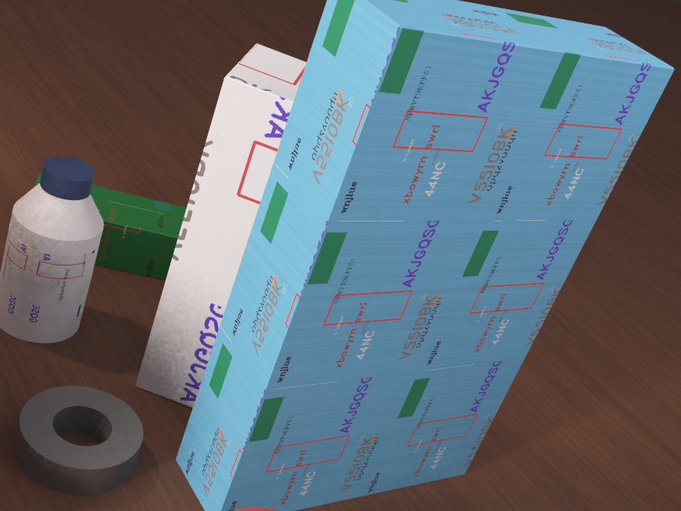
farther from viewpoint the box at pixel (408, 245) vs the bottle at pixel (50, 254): bottle
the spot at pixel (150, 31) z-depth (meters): 1.163
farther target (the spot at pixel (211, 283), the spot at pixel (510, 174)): spot at pixel (211, 283)
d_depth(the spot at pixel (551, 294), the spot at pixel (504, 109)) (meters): 0.112
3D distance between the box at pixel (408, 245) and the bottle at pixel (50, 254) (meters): 0.229
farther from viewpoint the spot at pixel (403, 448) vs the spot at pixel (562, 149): spot at pixel (403, 448)
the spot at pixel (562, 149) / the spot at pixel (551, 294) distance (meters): 0.105
